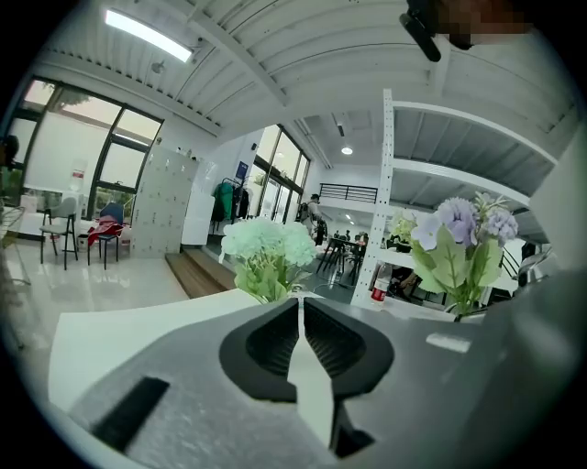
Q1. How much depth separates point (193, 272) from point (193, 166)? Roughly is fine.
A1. The gap is 37 centimeters.

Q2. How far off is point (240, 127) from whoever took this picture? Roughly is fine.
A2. I'd estimate 225 centimeters.

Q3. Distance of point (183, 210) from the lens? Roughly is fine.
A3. Estimated at 210 centimeters.

